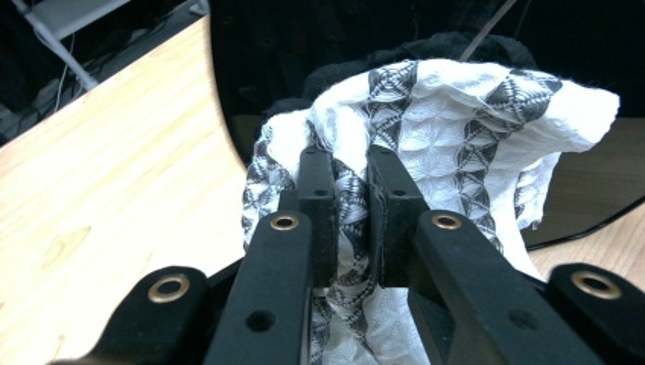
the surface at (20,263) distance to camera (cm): 23.2
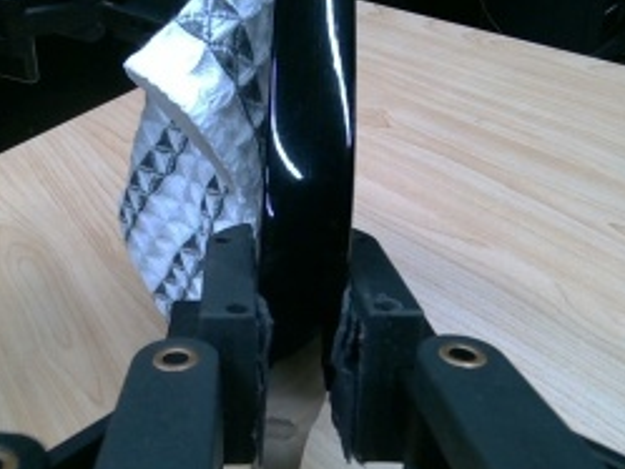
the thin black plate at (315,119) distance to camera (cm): 8.3
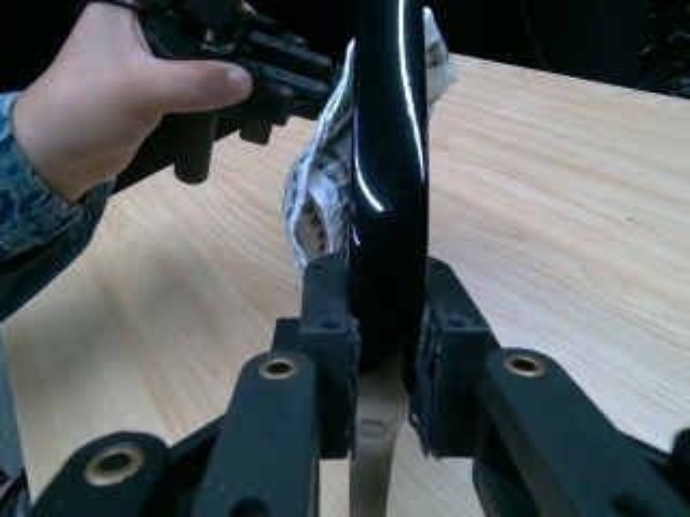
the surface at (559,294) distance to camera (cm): 30.3
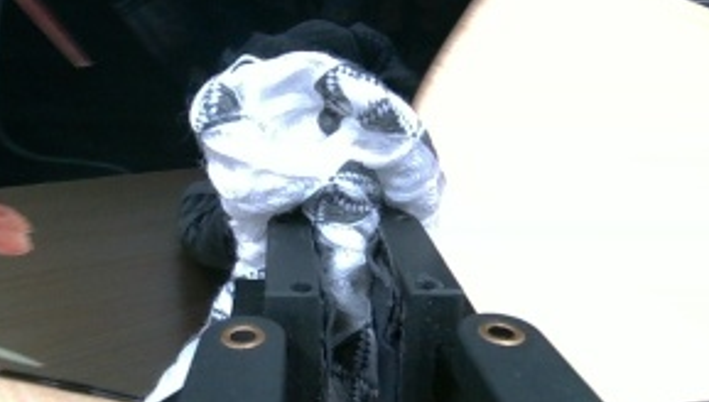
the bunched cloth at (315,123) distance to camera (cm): 8.9
